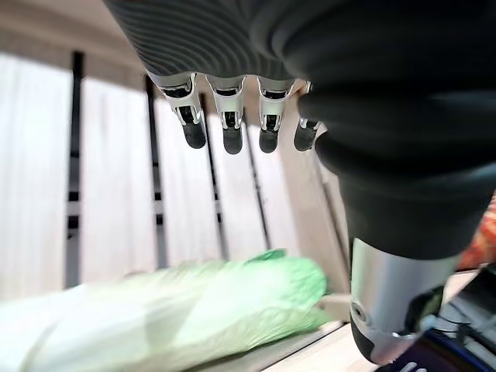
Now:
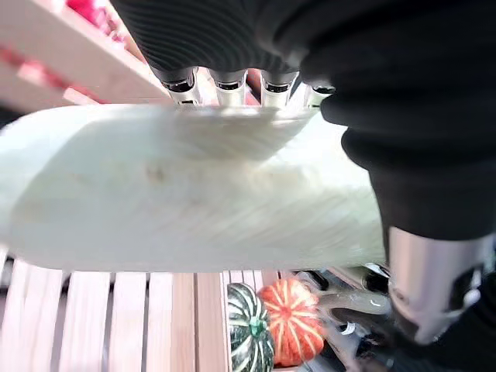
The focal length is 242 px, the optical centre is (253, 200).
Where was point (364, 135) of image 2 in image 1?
on the gripper
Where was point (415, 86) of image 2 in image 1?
on the gripper
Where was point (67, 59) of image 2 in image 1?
out of view
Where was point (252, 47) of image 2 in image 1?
on the gripper
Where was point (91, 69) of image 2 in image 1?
out of view
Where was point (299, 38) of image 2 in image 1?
on the gripper
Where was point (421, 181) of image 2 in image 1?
on the gripper
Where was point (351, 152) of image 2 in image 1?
on the gripper
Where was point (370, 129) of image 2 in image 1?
on the gripper
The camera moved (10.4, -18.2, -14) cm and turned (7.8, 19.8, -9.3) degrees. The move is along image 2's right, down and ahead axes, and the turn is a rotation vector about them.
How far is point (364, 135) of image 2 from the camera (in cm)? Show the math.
In image 1: it moves with the camera, so can't triangulate
Depth ≈ 6.6 cm
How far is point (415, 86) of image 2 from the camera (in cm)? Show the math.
In image 1: it moves with the camera, so can't triangulate
Depth ≈ 5.0 cm
